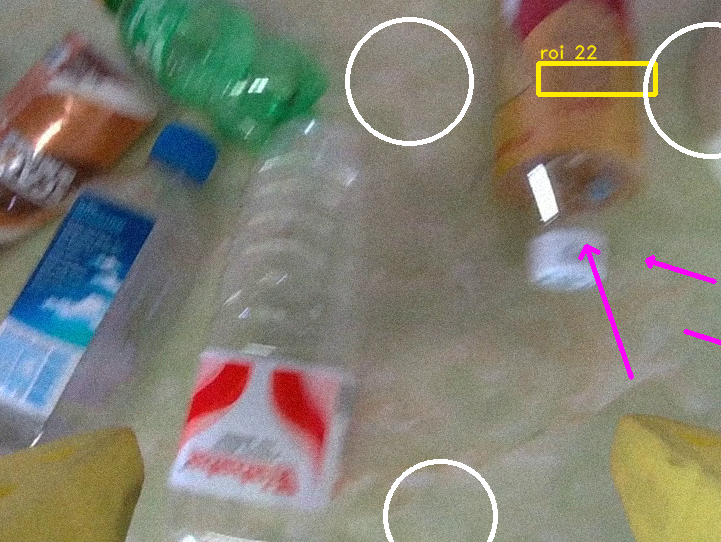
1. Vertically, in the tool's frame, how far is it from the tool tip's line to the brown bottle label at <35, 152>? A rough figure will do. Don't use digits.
fifteen millimetres up
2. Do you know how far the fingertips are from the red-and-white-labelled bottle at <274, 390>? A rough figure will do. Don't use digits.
ninety-six millimetres
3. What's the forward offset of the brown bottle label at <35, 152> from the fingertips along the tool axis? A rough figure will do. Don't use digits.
one hundred sixty-six millimetres
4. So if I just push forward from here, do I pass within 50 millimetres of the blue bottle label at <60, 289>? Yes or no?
no
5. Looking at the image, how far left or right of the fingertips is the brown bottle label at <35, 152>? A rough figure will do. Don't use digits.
one hundred sixty-one millimetres to the left
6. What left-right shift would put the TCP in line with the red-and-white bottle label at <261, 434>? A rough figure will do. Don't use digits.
thirty-nine millimetres to the left
